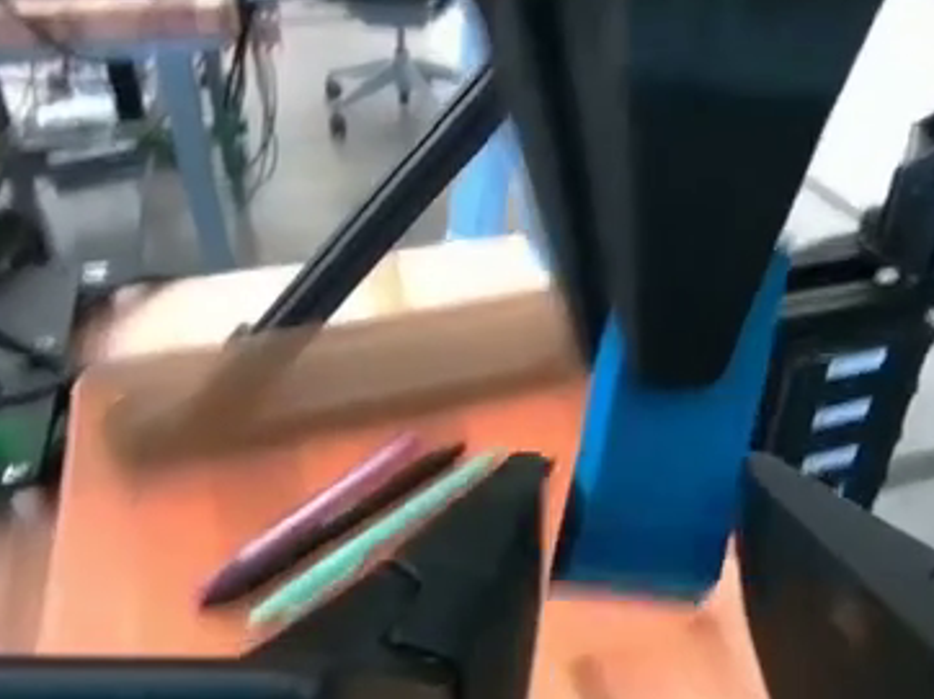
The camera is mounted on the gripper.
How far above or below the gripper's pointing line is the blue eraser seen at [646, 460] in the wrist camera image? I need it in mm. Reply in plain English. About 10 mm up.
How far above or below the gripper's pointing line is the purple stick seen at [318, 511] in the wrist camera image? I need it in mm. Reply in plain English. Target offset 150 mm down.
